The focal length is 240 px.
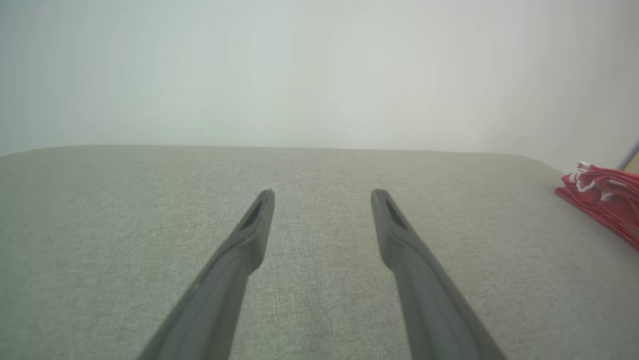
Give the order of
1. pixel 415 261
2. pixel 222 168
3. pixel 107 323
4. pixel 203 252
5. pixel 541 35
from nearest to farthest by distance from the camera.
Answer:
pixel 415 261
pixel 107 323
pixel 203 252
pixel 222 168
pixel 541 35

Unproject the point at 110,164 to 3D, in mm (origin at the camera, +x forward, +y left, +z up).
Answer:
(304, 273, 33)

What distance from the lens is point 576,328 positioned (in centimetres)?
19.1

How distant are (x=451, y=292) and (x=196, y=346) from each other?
0.206 ft

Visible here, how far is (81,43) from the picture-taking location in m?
0.405

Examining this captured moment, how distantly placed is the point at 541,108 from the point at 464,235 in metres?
0.766

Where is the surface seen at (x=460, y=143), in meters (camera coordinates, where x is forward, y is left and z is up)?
(0.722, -0.425, 0.141)

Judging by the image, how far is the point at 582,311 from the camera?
0.204 metres

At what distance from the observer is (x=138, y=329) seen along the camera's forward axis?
0.490 feet

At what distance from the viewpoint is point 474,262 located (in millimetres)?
232

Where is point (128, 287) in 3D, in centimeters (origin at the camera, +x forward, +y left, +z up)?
(17.0, 13.9, -7.1)

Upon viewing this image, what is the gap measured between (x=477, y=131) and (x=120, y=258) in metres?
0.850

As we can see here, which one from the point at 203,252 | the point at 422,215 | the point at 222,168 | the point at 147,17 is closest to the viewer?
the point at 203,252

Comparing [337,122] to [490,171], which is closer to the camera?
[490,171]

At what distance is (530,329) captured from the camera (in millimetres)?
187

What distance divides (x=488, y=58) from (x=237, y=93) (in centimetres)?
62.5

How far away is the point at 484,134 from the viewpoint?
72.3 centimetres

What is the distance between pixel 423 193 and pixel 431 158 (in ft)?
0.496

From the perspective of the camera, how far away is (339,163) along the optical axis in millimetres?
380

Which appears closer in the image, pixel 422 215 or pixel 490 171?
pixel 422 215

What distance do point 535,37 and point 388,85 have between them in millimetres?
418

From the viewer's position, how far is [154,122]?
50.6cm
